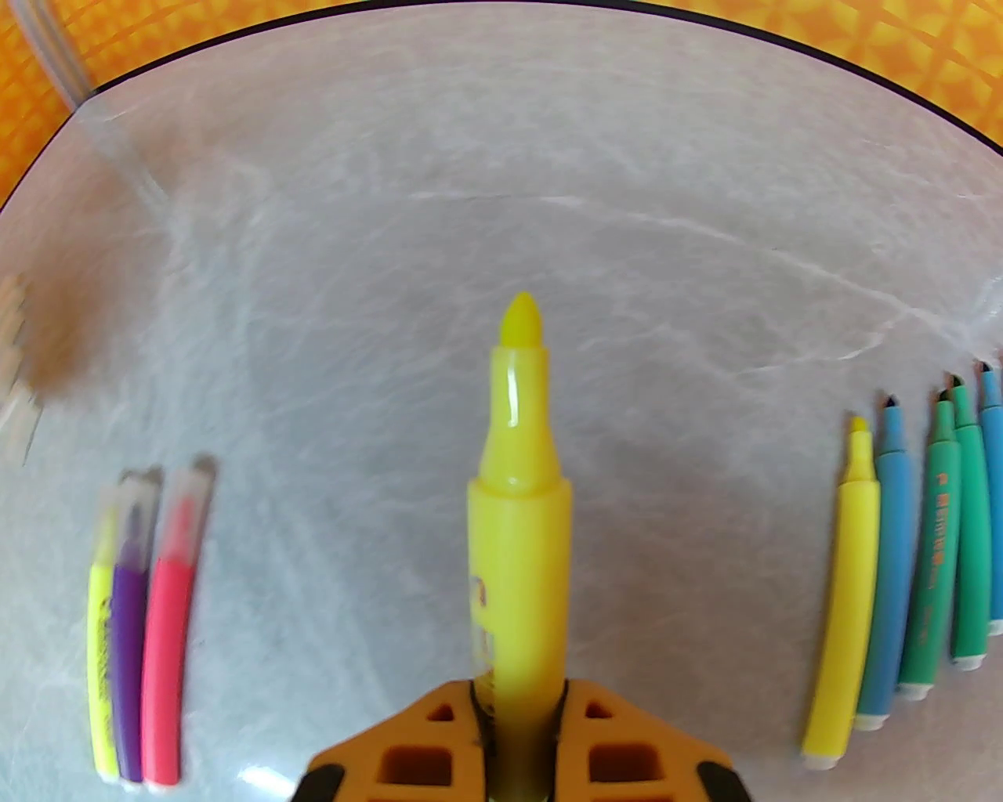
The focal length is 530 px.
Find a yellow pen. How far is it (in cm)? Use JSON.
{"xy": [520, 494], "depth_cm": 7.6}
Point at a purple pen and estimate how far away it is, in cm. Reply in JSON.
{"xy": [137, 505], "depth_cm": 17.1}
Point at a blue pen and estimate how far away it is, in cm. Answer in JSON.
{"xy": [896, 544], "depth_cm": 13.5}
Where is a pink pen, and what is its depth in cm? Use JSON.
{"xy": [190, 489], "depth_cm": 17.4}
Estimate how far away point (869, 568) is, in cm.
13.3
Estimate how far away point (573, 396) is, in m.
0.177
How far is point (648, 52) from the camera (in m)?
0.252
